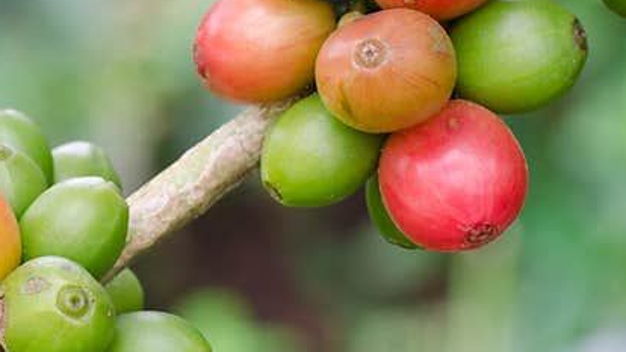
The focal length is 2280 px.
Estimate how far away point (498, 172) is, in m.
0.229
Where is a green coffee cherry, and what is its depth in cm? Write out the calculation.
Pixel: (517, 53)
Opposite edges: (457, 68), (584, 35)
Span in pixels = √((584 - 457)² + (68 - 35)²) = 131 px
True span ≈ 1.3 cm
Depth = focal length · true span / span in pixels = 2280 · 1.3 / 131 = 22.6 cm
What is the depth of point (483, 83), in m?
0.232
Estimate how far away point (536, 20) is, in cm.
23.0
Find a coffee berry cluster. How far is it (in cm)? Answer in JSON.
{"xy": [380, 32], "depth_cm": 22.3}
